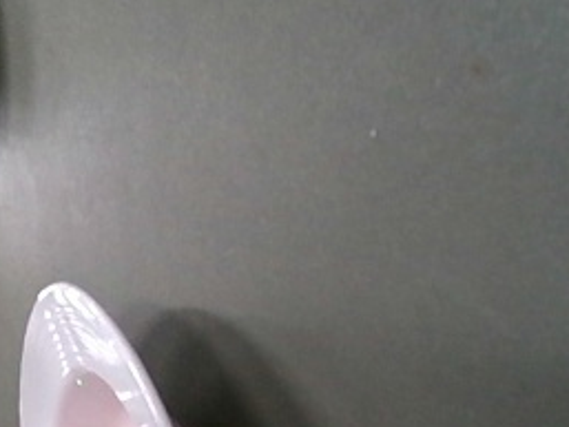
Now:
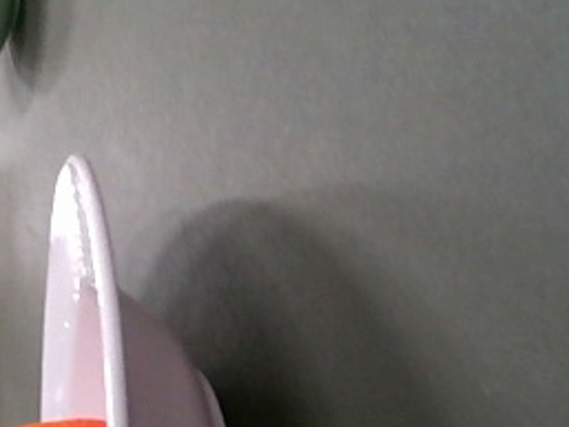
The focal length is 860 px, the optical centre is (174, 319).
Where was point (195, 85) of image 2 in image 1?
[143, 183]
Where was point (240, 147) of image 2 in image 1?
[181, 242]
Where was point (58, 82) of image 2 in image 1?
[24, 146]
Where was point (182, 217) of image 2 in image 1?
[141, 288]
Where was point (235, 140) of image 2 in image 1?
[177, 236]
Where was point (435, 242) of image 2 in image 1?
[319, 345]
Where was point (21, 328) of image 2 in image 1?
[8, 353]
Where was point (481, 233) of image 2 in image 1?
[346, 344]
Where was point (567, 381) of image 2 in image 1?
out of view
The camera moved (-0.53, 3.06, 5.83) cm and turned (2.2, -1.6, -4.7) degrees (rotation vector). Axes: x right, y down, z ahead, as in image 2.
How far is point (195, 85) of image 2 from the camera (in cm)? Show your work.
Match in image 1: (143, 183)
Lens distortion: small
With the camera's turn undone = (143, 183) rotated by (-2.2, 1.6, 4.7) degrees = (177, 216)
Parallax in y = 216 - 85 = 131 px
Pixels from centre = 216 - 319 = -103 px
Depth = (focal length * move down - pixels from centre * move ahead) / parallax = (860 * 3.06 - (-103) * 5.83) / 131 = (2631.6 - (-600.49)) / 131 = 3232.09 / 131 = 24.7 cm
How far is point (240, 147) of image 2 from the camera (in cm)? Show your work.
Match in image 1: (181, 242)
Lens distortion: small
With the camera's turn undone = (181, 242) rotated by (-2.2, 1.6, 4.7) degrees = (210, 277)
Parallax in y = 277 - 147 = 130 px
Pixels from centre = 277 - 319 = -42 px
Depth = (focal length * move down - pixels from centre * move ahead) / parallax = (860 * 3.06 - (-42) * 5.83) / 130 = (2631.6 - (-244.86)) / 130 = 2876.46 / 130 = 22.1 cm
